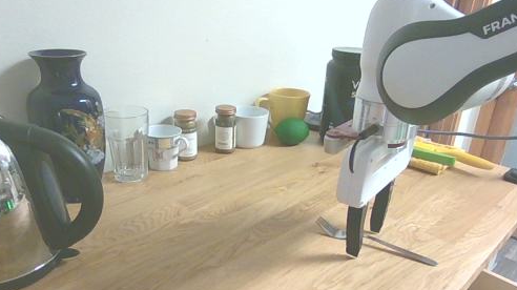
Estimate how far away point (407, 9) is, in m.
0.473
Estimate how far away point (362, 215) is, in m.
0.563
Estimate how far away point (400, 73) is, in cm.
39.6
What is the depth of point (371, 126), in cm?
52.2
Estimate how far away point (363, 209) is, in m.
0.557
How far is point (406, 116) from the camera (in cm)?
42.1
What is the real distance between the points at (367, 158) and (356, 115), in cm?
8.2
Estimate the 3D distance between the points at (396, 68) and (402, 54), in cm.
1.4
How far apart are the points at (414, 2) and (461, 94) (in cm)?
15.6
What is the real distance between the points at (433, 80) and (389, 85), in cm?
4.4
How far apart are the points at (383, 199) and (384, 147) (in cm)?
13.8
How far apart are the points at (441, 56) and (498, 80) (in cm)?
10.2
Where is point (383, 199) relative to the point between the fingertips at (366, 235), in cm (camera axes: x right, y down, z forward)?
2.9, -5.7, 0.8
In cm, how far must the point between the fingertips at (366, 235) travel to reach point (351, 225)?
6.8
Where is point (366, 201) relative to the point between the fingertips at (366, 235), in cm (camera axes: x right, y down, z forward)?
-2.2, -5.8, -8.1
